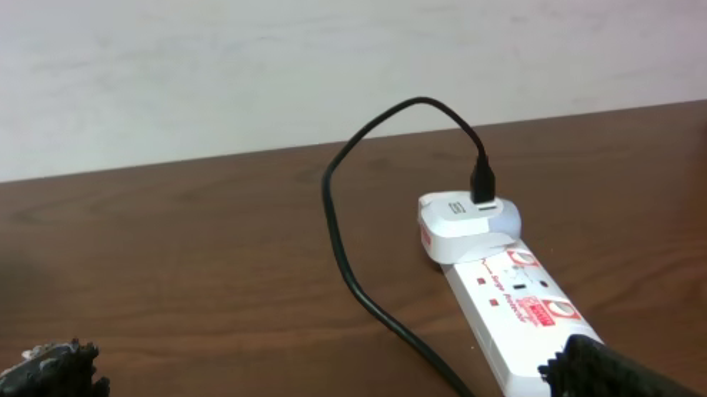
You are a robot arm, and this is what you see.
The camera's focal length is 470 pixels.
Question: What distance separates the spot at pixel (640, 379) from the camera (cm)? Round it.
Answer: Close to 8 cm.

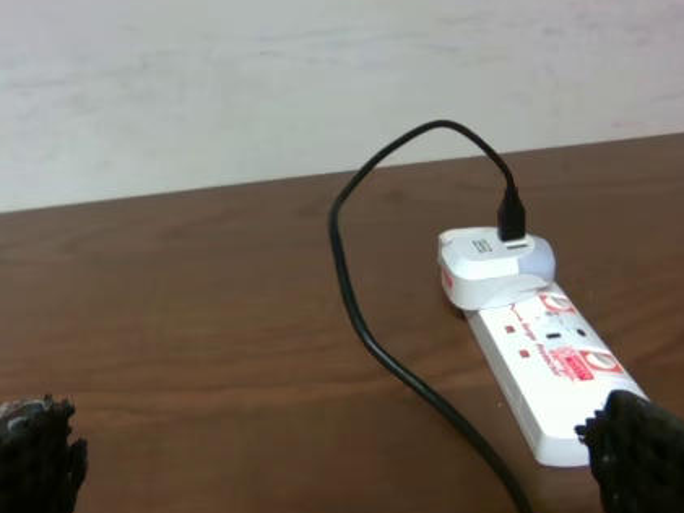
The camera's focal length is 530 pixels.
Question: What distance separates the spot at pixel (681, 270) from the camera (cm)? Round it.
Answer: Close to 41 cm.

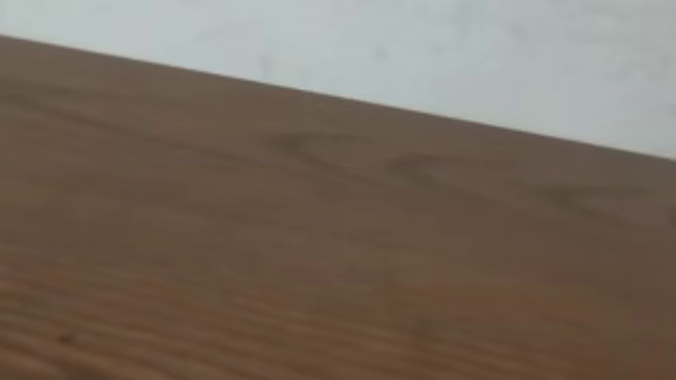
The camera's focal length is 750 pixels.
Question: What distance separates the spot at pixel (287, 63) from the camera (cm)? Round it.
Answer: Close to 61 cm.

